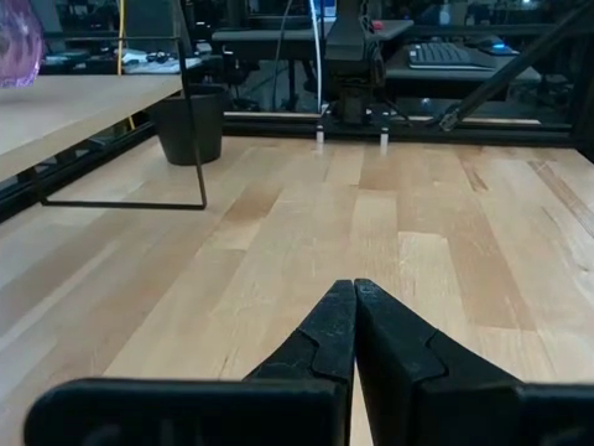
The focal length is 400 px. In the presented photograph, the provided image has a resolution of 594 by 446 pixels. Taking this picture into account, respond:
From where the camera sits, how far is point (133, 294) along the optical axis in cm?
32.9

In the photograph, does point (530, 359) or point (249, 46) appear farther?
point (249, 46)

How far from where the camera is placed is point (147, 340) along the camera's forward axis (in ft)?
0.926

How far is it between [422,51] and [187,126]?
0.760 m

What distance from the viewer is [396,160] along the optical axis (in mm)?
595

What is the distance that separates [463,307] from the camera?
0.993 feet

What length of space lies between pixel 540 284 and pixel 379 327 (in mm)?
312

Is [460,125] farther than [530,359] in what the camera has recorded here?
Yes

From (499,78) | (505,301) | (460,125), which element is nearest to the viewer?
(505,301)

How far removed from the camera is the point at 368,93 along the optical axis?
2.153ft

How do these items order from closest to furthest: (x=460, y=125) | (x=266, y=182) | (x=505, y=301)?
(x=505, y=301)
(x=266, y=182)
(x=460, y=125)

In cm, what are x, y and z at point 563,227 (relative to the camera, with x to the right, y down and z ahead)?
(27.7, 0.4, 40.7)

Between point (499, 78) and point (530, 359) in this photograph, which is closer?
point (530, 359)

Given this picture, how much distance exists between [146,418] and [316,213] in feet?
1.359

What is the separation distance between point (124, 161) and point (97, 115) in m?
0.390

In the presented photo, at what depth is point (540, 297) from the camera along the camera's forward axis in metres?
0.309

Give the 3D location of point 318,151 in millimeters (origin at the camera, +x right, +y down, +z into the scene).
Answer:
(35, -113, 639)

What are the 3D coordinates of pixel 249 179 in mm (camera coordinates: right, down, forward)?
(-64, -59, 544)

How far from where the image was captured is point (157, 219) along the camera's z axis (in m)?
0.446

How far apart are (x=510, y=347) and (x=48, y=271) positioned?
1.249 feet

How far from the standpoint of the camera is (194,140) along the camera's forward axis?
0.513m

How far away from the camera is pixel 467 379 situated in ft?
0.182

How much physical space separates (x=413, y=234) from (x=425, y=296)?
0.331 ft
